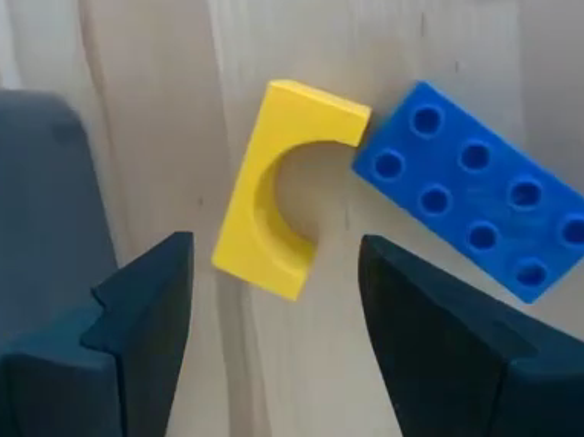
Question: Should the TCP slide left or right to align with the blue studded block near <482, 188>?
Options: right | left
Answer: right

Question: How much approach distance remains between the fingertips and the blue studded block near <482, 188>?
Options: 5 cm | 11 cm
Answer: 5 cm

